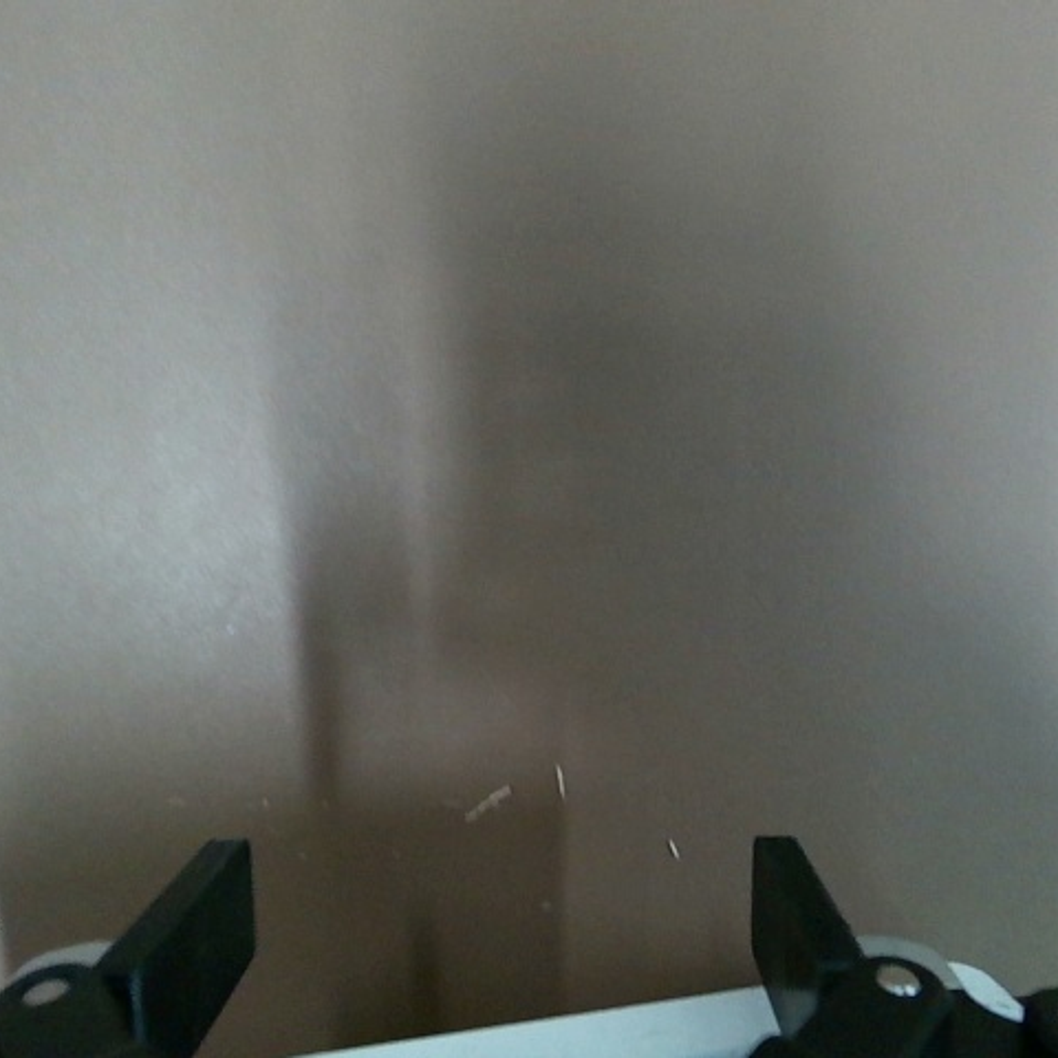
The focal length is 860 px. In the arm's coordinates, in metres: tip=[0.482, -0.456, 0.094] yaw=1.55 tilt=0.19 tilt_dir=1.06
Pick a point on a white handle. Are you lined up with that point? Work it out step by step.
White handle: at (574, 1026)
Where the gripper would land: (468, 681)
Offset right in the picture ≈ 0.015 m
Offset up in the picture ≈ -0.049 m
Picture right, in the arm's axes = (cos(yaw), sin(yaw)) = (cos(1.55), sin(1.55)) = (0.021, 1.000)
Picture up, in the arm's axes = (-sin(yaw), cos(yaw)) = (-1.000, 0.021)
Move = offset right × picture right + offset up × picture up = 0.015 × (0.021, 1.000) + (-0.049) × (-1.000, 0.021) = (0.049, 0.014) m
Target = tip + move = (0.482, -0.456) + (0.049, 0.014) = (0.531, -0.442) m
Distance to move = √(0.049² + 0.014²) = 0.051 m
Lined up (within 0.02 m)? 0.051 ≥ 0.02, so no
